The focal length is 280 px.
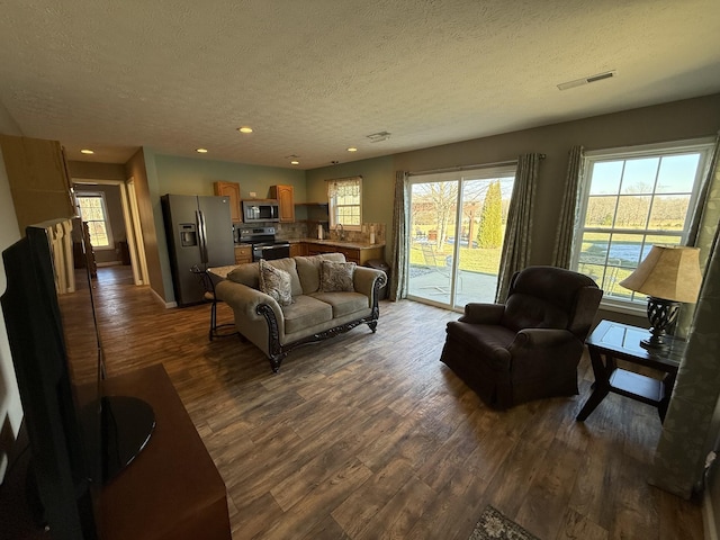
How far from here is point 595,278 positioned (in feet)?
10.3

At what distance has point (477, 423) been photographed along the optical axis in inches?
82.4

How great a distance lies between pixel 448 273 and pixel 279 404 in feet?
10.8

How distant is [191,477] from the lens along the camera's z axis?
35.7 inches

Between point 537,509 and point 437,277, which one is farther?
point 437,277

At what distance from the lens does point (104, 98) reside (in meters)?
2.30

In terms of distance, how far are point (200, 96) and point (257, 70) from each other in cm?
71

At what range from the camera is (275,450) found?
73.2 inches

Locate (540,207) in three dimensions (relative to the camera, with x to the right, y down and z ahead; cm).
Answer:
(215, -74, 338)

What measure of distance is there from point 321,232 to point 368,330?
124 inches

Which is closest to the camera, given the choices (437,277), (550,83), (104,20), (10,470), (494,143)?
(10,470)

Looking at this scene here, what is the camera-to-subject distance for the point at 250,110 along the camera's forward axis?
2.65 metres

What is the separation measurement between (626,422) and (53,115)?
547cm

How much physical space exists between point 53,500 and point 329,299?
2.74m

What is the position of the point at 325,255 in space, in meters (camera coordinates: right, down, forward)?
(-0.47, -0.19, 3.87)

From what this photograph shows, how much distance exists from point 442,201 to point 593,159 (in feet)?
6.04

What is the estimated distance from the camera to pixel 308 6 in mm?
1337

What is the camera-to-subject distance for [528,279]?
8.96 feet

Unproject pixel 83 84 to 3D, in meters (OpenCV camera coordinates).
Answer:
(-2.00, -1.34, 2.05)

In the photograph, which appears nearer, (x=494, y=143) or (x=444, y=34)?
(x=444, y=34)

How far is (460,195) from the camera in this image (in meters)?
4.13

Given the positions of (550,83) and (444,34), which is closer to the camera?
(444,34)

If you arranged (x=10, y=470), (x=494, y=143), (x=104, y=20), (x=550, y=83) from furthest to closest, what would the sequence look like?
(x=494, y=143) > (x=550, y=83) > (x=104, y=20) > (x=10, y=470)
